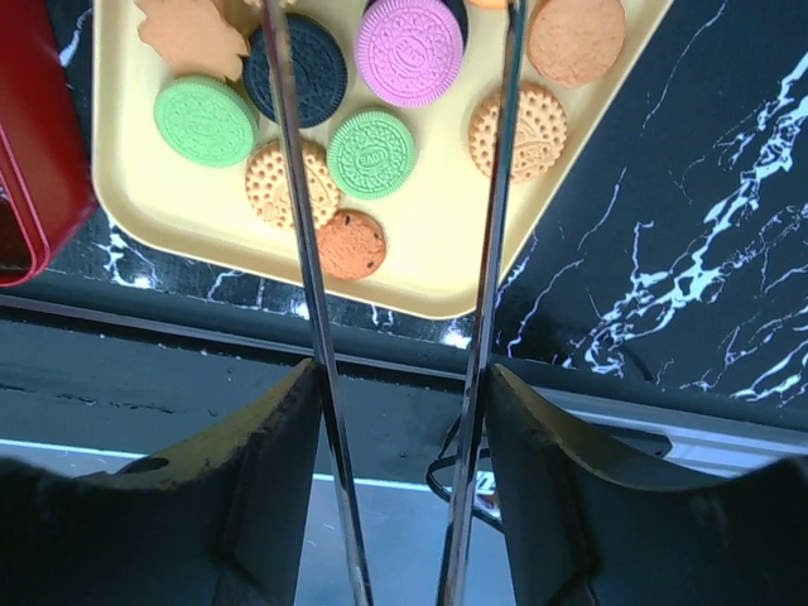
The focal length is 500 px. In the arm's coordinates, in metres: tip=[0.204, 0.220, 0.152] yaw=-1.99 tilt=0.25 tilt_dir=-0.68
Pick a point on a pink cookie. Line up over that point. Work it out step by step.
Pink cookie: at (410, 38)
Spot straight below the gripper: (389, 198)
Gap right in the image ≈ 0.012 m
Gap up in the image ≈ 0.074 m
Image right, in the arm's axes = (cos(yaw), sin(yaw)) = (cos(-1.99), sin(-1.99)) = (-0.407, -0.913)
Image up, in the arm's axes = (-sin(yaw), cos(yaw)) = (0.913, -0.407)
Move = gap right · image right + gap up · image up = 0.012 · (-0.407, -0.913) + 0.074 · (0.913, -0.407) = (0.063, -0.041) m
New position = tip + move = (0.204, 0.220) + (0.063, -0.041) = (0.267, 0.179) m
Distance to move = √(0.063² + (-0.041)²) = 0.075 m
Lined up before moving (within 0.02 m)? 0.075 ≥ 0.02, so no
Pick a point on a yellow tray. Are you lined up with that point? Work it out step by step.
Yellow tray: at (183, 208)
Spot straight below the gripper: (389, 198)
Gap right in the image ≈ -0.109 m
Gap up in the image ≈ -0.006 m
Image right, in the arm's axes = (cos(yaw), sin(yaw)) = (cos(-1.99), sin(-1.99)) = (-0.407, -0.913)
Image up, in the arm's axes = (-sin(yaw), cos(yaw)) = (0.913, -0.407)
Move = gap right · image right + gap up · image up = -0.109 · (-0.407, -0.913) + (-0.006) · (0.913, -0.407) = (0.039, 0.102) m
New position = tip + move = (0.204, 0.220) + (0.039, 0.102) = (0.243, 0.322) m
Distance to move = √(0.039² + 0.102²) = 0.109 m
Lined up (within 0.02 m)? 0.109 ≥ 0.02, so no
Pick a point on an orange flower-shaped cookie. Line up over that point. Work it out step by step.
Orange flower-shaped cookie: at (190, 32)
Spot straight below the gripper: (389, 198)
Gap right in the image ≈ -0.077 m
Gap up in the image ≈ 0.079 m
Image right, in the arm's axes = (cos(yaw), sin(yaw)) = (cos(-1.99), sin(-1.99)) = (-0.407, -0.913)
Image up, in the arm's axes = (-sin(yaw), cos(yaw)) = (0.913, -0.407)
Move = gap right · image right + gap up · image up = -0.077 · (-0.407, -0.913) + 0.079 · (0.913, -0.407) = (0.103, 0.038) m
New position = tip + move = (0.204, 0.220) + (0.103, 0.038) = (0.307, 0.258) m
Distance to move = √(0.103² + 0.038²) = 0.110 m
Lined up before moving (within 0.02 m)? 0.110 ≥ 0.02, so no
